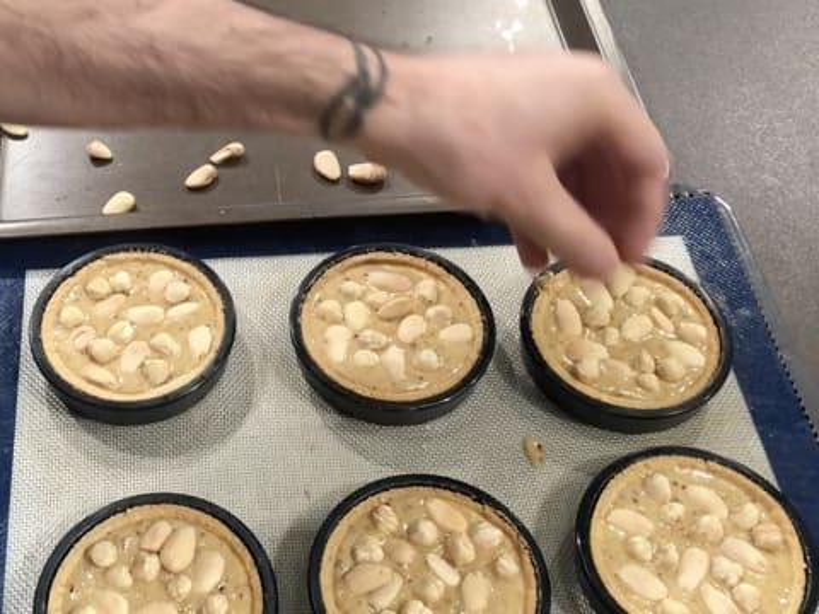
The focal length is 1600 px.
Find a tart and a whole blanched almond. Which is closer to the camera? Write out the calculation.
Tart: at (625, 343), depth ≈ 66.0 cm
Whole blanched almond: at (642, 582), depth ≈ 58.5 cm
Depths: 58.5 < 66.0
Answer: whole blanched almond
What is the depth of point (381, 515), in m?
0.592
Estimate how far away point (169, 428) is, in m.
0.630
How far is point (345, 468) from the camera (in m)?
0.630
